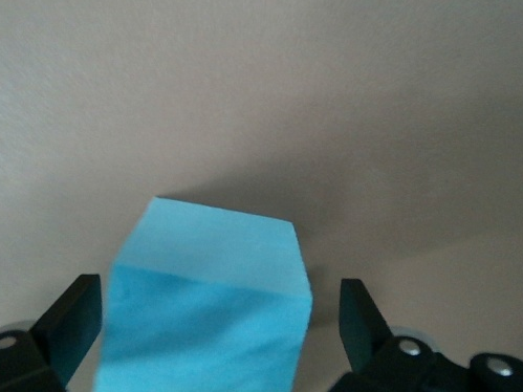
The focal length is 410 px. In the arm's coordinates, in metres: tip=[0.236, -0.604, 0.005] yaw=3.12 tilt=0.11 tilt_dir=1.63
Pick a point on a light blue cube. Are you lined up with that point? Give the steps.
Light blue cube: pixel (205, 303)
Where the gripper would land: (220, 298)
Offset right in the image ≈ -0.001 m
Offset up in the image ≈ 0.024 m
Image right, in the arm's axes = (cos(yaw), sin(yaw)) = (cos(3.12), sin(3.12)) = (-1.000, 0.022)
Image up, in the arm's axes = (-sin(yaw), cos(yaw)) = (-0.022, -1.000)
Move = offset right × image right + offset up × image up = -0.001 × (-1.000, 0.022) + 0.024 × (-0.022, -1.000) = (0.000, -0.024) m
Target = tip + move = (0.236, -0.604) + (0.000, -0.024) = (0.236, -0.628) m
Distance to move = √(0.000² + (-0.024)²) = 0.024 m
Lined up (within 0.02 m)? 0.024 ≥ 0.02, so no
